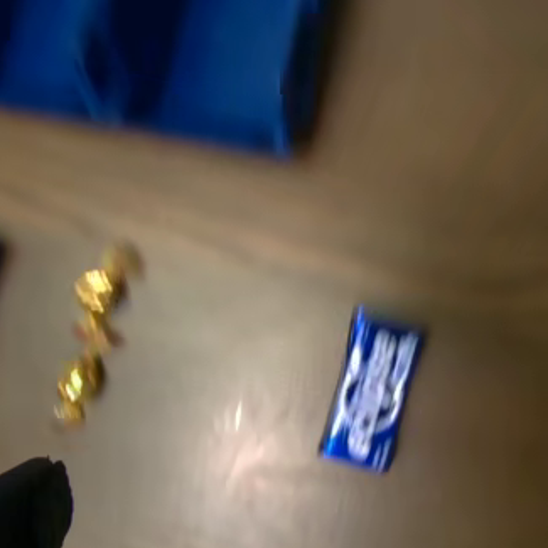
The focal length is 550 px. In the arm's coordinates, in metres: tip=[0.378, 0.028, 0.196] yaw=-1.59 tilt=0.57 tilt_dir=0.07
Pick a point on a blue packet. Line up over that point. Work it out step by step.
Blue packet: at (358, 442)
Where the gripper would land: (355, 382)
Gap right in the picture ≈ 0.003 m
Gap up in the picture ≈ -0.031 m
Picture right, in the arm's axes = (cos(yaw), sin(yaw)) = (cos(-1.59), sin(-1.59)) = (-0.019, -1.000)
Picture up, in the arm's axes = (-sin(yaw), cos(yaw)) = (1.000, -0.019)
Move = gap right × picture right + gap up × picture up = 0.003 × (-0.019, -1.000) + (-0.031) × (1.000, -0.019) = (-0.031, -0.002) m
Target = tip + move = (0.378, 0.028) + (-0.031, -0.002) = (0.347, 0.026) m
Length of the move = √((-0.031)² + (-0.002)²) = 0.031 m
Lined up already (within 0.02 m)? 0.031 ≥ 0.02, so no
